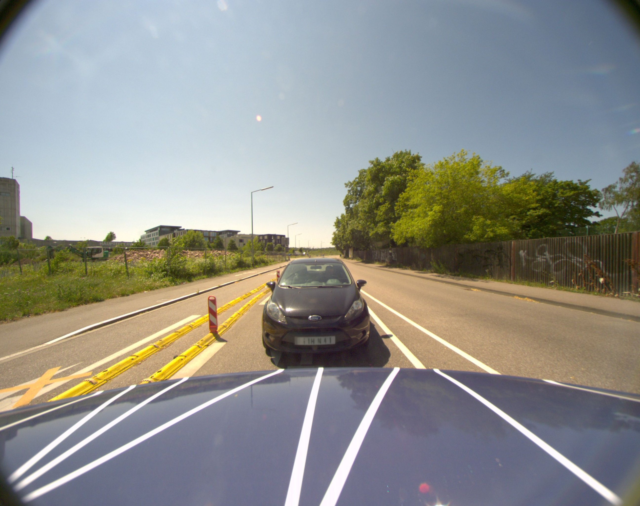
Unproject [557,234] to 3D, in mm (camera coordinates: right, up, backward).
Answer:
(49828, 4414, -47412)

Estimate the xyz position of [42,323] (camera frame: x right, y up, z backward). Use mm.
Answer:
(-7056, -1709, -5689)

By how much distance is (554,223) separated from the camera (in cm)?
5147

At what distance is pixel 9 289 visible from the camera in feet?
32.3

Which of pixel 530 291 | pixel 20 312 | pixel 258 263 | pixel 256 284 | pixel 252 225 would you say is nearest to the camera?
pixel 20 312

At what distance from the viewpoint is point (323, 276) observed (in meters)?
4.97

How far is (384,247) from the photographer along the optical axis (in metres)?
29.3

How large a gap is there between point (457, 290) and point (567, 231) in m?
53.1

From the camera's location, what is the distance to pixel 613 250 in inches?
290

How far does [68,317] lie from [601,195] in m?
83.2

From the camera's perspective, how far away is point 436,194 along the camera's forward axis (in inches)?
554

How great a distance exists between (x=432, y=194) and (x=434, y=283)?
19.4 ft

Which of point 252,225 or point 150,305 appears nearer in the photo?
point 150,305

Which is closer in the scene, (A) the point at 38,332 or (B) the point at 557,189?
(A) the point at 38,332

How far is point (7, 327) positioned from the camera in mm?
5295

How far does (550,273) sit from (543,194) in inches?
2019

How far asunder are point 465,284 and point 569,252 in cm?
396

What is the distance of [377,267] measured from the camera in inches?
960

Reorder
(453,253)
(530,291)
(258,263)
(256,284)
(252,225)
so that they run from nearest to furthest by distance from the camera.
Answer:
(530,291) < (256,284) < (453,253) < (252,225) < (258,263)

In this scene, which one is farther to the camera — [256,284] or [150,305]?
[256,284]

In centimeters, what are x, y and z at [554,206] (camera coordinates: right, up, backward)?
(4826, 1010, -4651)

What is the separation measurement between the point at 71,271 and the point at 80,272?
9.18 ft

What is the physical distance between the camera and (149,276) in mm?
11690
